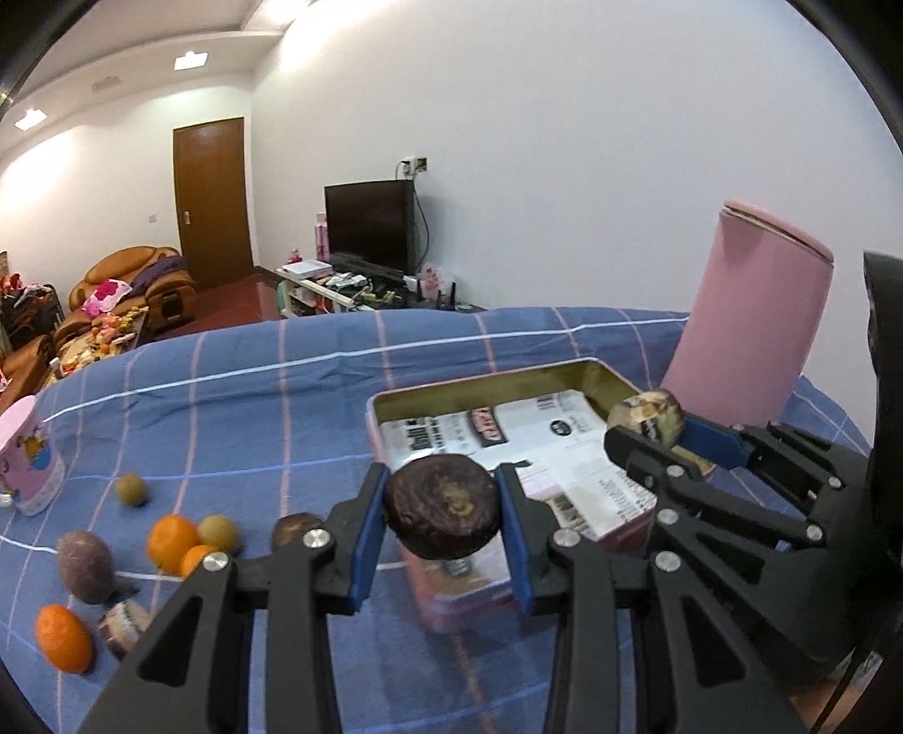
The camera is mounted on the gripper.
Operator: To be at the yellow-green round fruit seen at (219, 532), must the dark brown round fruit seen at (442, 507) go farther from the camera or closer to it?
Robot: farther
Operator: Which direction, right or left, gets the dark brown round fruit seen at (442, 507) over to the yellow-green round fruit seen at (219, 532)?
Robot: left
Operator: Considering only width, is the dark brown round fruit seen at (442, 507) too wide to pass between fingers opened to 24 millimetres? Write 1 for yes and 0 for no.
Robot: 1
